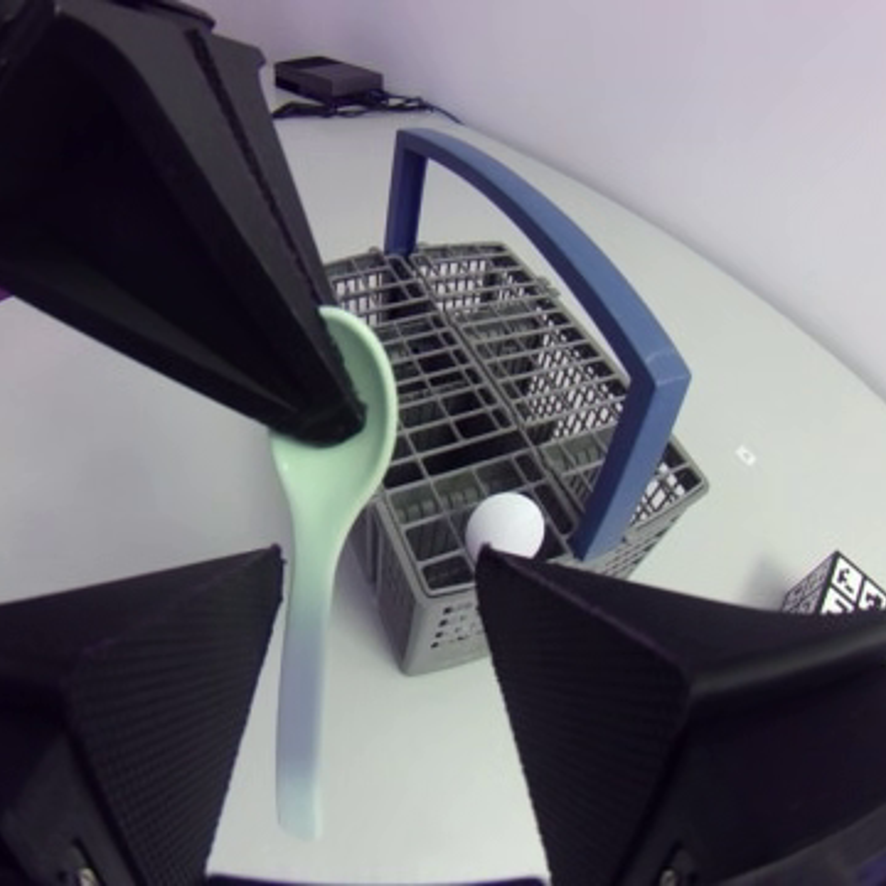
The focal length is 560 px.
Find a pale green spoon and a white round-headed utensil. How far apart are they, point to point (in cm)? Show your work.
Pale green spoon: pixel (318, 532), depth ≈ 10.1 cm
White round-headed utensil: pixel (500, 522), depth ≈ 18.3 cm
Difference in the image plane ≈ 5.3 cm
Depth difference = 18.3 − 10.1 = 8.2 cm
Total distance = √(difference in the image plane² + depth difference²) = √(5.3² + 8.2²) = 9.8 cm
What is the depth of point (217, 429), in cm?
39.8
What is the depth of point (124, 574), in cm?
31.6
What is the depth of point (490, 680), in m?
0.282
